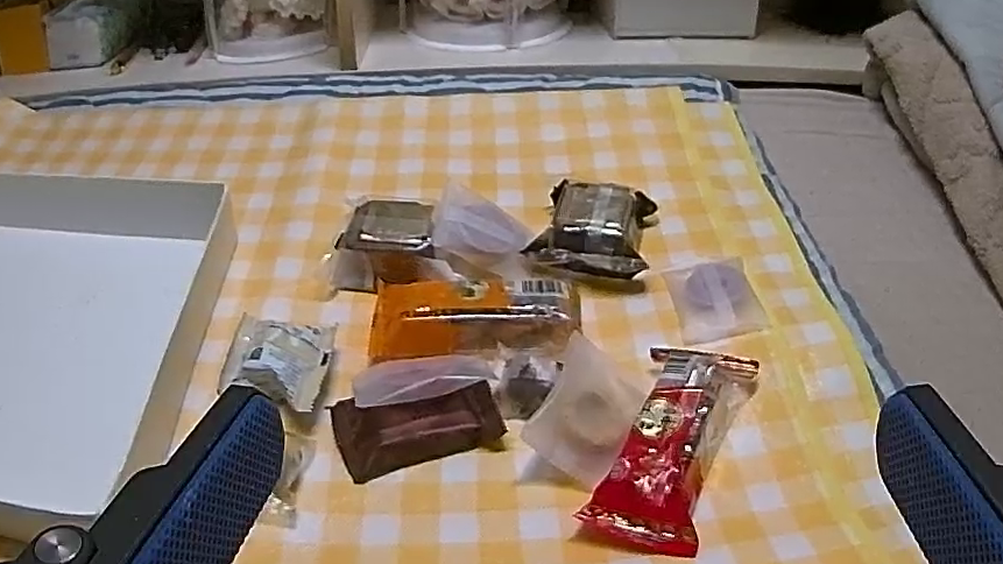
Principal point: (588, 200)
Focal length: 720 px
With the camera at the origin and axes x right, y forward, z up, what are the coordinates of the red packet in mm? (33, 315, -148)
